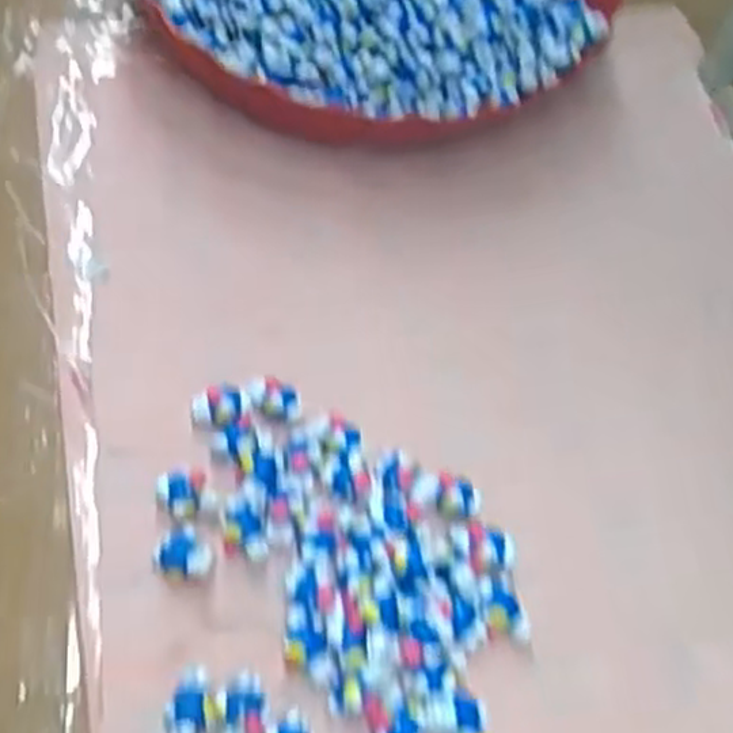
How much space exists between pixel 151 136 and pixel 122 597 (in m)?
0.212

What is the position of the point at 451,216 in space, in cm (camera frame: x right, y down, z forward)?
(3.7, -6.7, 43.4)

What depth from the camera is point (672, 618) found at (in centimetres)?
37.2

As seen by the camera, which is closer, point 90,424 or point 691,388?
point 90,424

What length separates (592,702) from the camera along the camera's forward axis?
1.145 feet

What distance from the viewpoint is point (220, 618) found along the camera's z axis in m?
0.329

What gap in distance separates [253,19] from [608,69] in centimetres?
20.4

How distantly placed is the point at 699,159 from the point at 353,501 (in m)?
0.254

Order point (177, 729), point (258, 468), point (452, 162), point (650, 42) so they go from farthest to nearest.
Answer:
point (650, 42)
point (452, 162)
point (258, 468)
point (177, 729)

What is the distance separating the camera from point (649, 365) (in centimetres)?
42.1

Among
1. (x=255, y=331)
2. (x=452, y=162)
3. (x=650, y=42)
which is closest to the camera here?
(x=255, y=331)

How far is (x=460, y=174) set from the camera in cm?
44.5

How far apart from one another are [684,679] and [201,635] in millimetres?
162

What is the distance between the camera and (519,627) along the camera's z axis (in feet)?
1.137

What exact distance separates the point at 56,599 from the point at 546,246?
25.0cm

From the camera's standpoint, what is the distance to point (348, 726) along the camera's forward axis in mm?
319

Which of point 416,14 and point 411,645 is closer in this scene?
point 411,645

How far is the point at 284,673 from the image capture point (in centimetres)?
32.2

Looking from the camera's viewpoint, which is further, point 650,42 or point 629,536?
point 650,42

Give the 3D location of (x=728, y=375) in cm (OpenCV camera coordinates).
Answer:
(14.3, 0.1, 42.4)

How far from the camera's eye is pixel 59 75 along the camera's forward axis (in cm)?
43.4

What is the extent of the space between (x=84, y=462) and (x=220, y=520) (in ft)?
0.178

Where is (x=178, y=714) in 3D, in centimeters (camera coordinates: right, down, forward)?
(-5.8, 10.3, 30.5)
